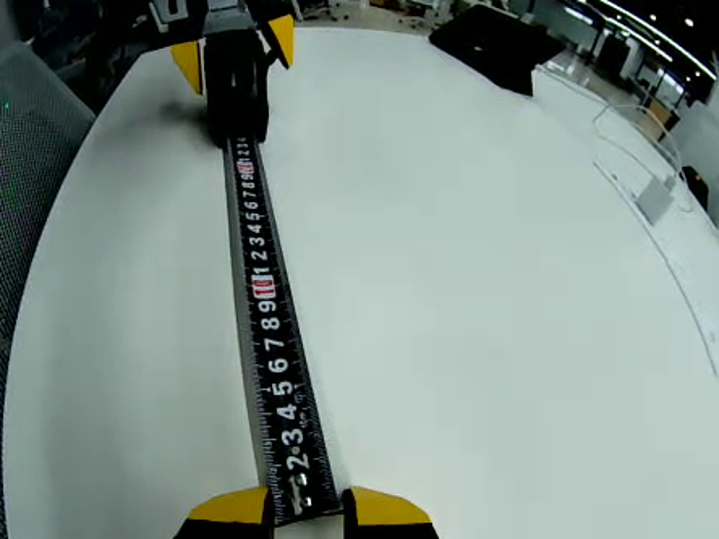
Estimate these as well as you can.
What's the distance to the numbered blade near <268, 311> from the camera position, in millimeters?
149 millimeters.
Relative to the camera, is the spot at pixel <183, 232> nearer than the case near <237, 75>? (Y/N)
Y.
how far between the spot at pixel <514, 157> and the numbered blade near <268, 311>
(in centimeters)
25.3 centimeters.
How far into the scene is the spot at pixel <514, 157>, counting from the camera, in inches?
10.9 inches.
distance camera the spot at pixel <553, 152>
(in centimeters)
30.4 centimeters.
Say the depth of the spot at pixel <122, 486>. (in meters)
0.096 meters.
